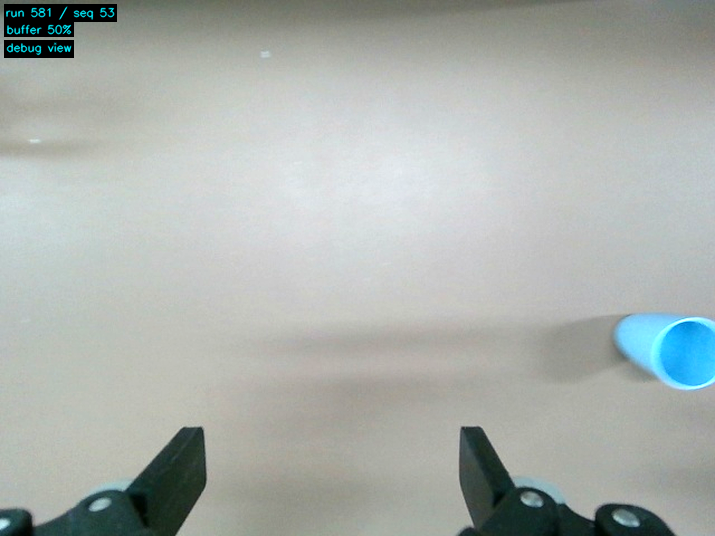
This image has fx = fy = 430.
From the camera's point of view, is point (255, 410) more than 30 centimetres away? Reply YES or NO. YES
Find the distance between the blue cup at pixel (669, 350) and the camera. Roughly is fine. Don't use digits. Fifty-four centimetres
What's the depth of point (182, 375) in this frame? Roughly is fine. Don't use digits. Fifty-nine centimetres
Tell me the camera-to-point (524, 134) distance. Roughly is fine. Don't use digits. Fifty-three centimetres
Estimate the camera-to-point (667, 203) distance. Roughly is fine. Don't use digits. Fifty-four centimetres
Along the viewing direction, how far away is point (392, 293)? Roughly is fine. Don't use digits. Fifty-seven centimetres
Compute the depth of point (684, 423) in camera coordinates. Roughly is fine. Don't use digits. Fifty-seven centimetres
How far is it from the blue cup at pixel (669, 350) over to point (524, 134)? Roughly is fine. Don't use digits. Thirty-three centimetres
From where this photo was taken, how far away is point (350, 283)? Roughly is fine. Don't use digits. Fifty-seven centimetres
